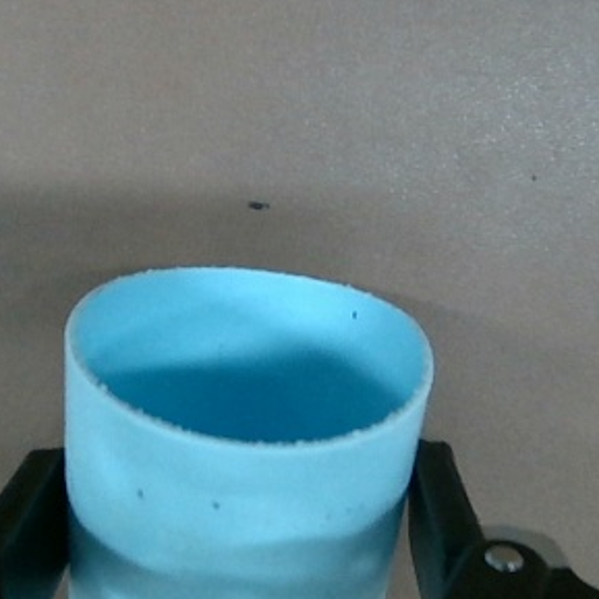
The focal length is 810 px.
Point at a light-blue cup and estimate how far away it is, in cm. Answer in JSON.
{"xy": [247, 403], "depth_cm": 18.3}
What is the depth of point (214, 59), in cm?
18.5
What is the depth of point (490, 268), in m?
0.184
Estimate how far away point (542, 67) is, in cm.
18.3
